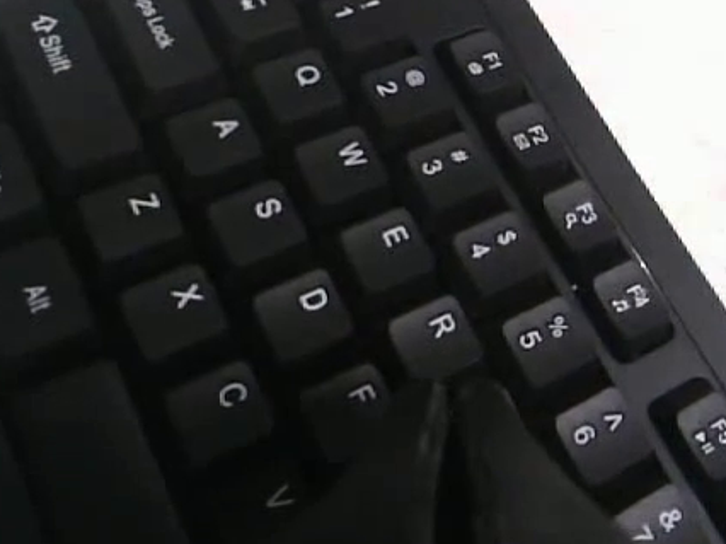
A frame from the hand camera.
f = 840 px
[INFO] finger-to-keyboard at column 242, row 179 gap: 68 mm.
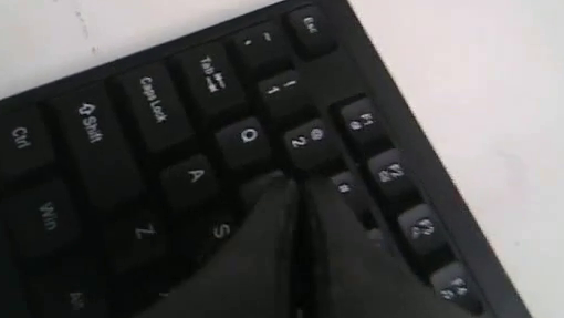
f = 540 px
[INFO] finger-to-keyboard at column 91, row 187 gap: 66 mm.
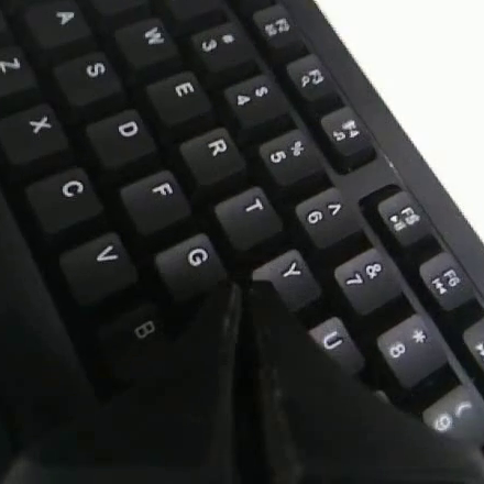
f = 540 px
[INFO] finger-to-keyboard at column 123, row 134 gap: 60 mm.
